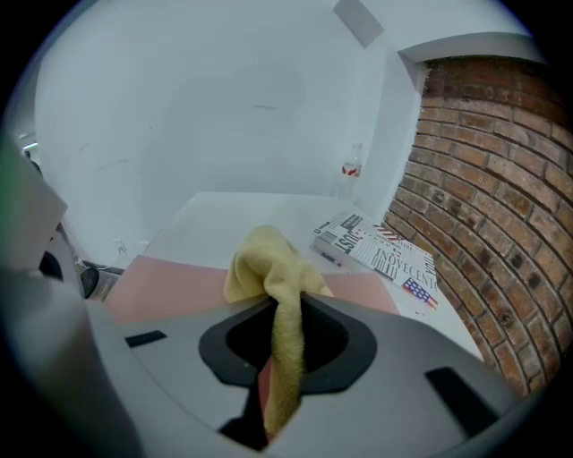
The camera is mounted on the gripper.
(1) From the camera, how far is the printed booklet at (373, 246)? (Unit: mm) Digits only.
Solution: 236
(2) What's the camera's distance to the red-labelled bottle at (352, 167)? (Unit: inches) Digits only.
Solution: 16.6
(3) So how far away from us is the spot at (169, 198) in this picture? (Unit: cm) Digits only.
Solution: 49.9
